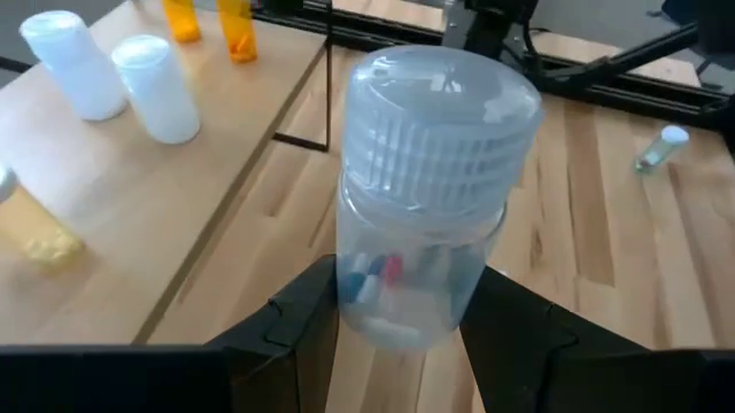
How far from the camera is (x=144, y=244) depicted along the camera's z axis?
20.7cm

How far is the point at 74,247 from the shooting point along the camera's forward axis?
0.196m

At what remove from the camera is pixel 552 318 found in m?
0.068

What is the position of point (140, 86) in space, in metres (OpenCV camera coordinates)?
(-0.135, -0.072, 0.217)

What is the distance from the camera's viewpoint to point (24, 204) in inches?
6.46

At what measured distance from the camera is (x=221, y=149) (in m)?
0.251

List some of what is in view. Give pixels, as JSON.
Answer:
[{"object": "clear bottle", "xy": [424, 182]}]

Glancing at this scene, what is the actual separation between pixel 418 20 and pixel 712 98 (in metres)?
0.459

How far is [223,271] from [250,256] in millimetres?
29

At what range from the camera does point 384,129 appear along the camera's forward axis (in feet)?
0.216

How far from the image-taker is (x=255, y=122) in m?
0.269

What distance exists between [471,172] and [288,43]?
31.2 centimetres

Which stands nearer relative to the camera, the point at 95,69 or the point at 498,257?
the point at 95,69

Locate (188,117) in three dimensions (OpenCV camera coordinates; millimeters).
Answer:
(-120, -61, 245)

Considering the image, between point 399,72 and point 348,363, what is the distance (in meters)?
0.294

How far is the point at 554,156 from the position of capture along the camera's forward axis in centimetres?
47.9

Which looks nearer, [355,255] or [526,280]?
[355,255]

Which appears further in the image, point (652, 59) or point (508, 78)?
point (652, 59)
